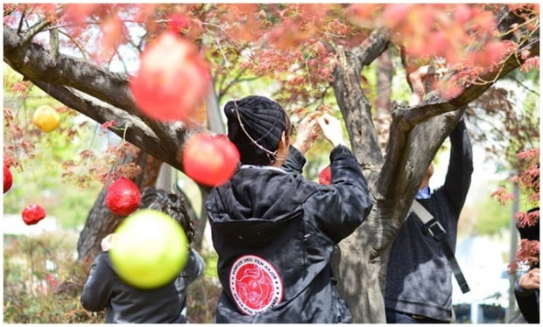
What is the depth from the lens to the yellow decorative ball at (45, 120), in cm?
399.0
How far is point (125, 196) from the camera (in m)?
3.707
